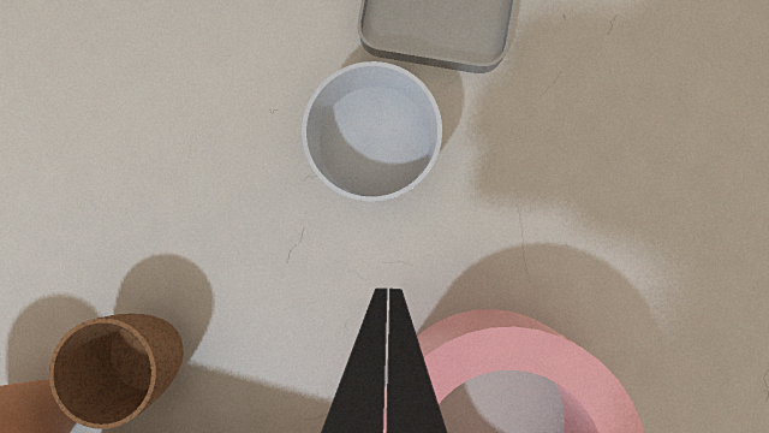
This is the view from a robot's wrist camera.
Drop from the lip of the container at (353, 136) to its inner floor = 2.4 centimetres
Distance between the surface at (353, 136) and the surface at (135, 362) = 16.4 centimetres
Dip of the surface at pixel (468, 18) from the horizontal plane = 0°
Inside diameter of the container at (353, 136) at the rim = 6.2 centimetres
